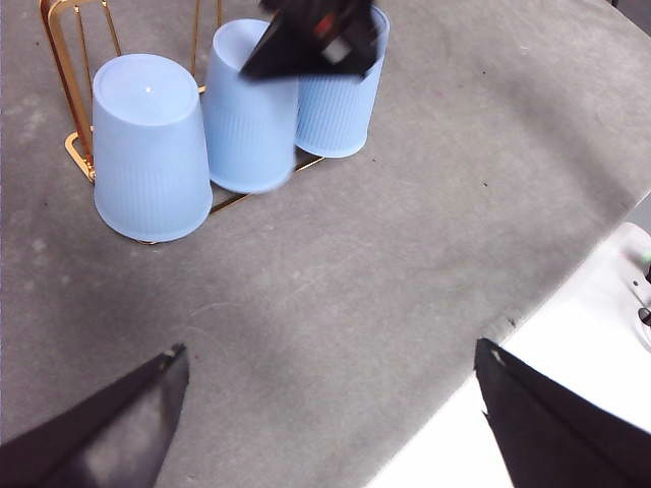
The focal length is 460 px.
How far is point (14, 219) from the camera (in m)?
0.360
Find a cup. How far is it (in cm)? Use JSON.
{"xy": [153, 177], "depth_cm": 28.1}
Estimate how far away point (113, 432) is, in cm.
8.7
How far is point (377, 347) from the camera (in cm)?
38.6
